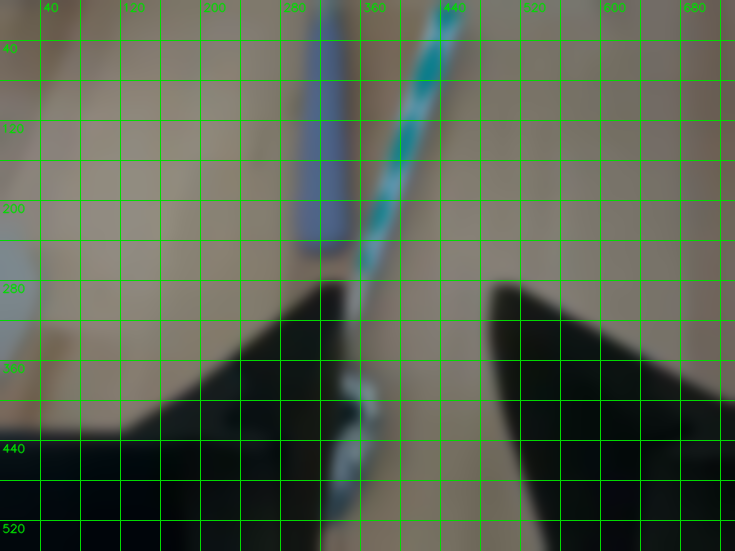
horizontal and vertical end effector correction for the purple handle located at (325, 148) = left by 1.0 inches, up by 0.1 inches
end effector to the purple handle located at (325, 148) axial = 4.4 inches
